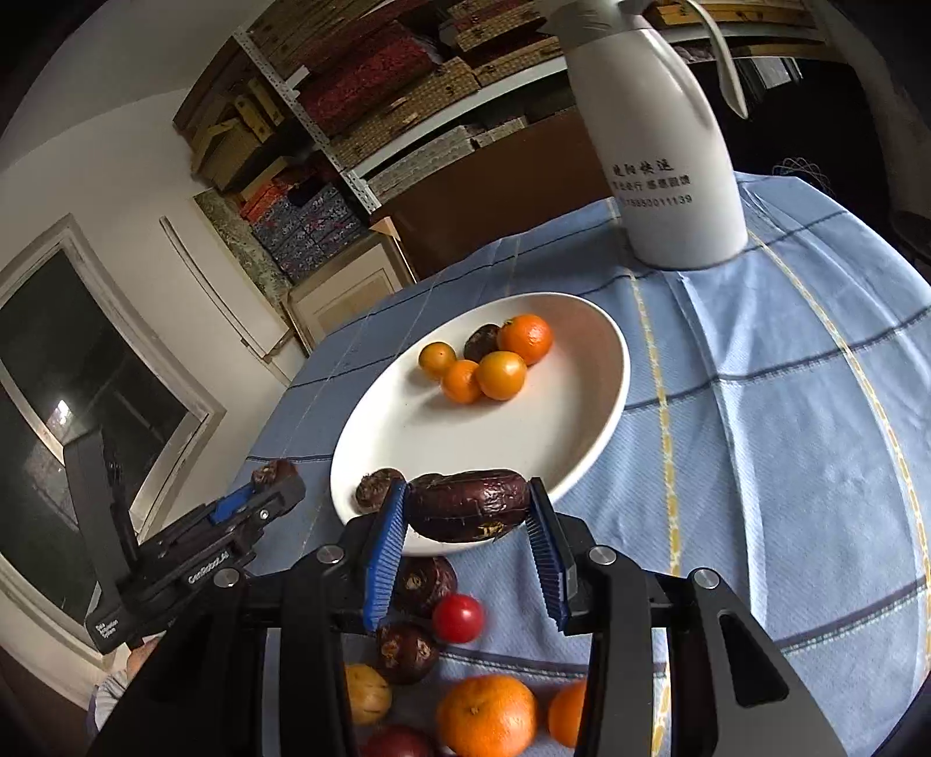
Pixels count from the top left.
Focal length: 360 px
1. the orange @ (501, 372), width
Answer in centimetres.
3.8 centimetres
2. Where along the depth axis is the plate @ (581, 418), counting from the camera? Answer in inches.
9.1 inches
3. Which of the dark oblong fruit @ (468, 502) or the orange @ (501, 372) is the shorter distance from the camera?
The dark oblong fruit
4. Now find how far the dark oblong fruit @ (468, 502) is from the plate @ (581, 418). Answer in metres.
0.147 metres
